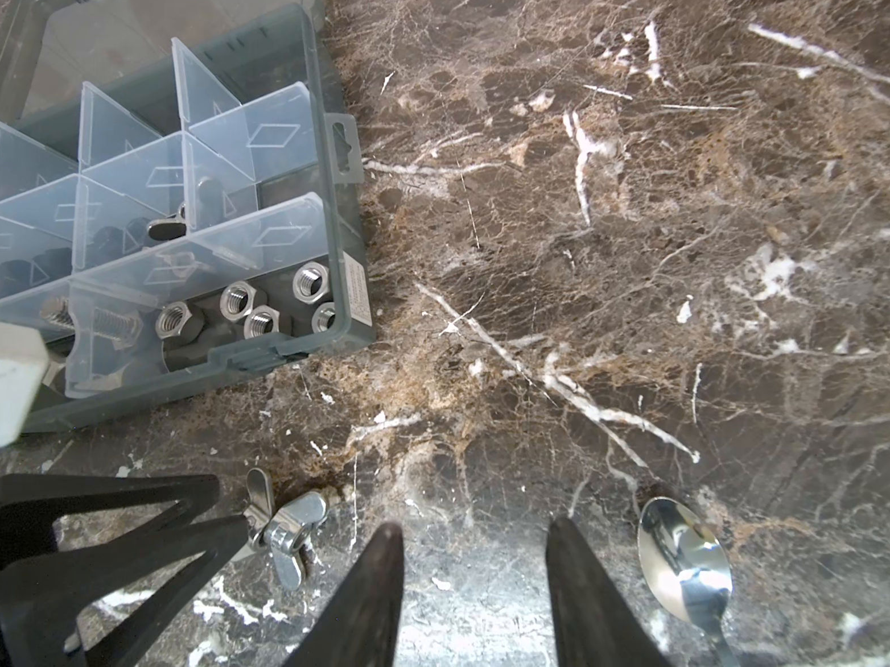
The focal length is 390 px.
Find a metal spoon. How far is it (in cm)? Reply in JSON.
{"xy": [683, 559], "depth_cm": 16.4}
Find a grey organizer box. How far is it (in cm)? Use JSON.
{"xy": [38, 201], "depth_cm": 23.5}
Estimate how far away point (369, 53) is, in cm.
27.4
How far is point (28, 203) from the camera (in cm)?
23.4
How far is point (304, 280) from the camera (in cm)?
23.3
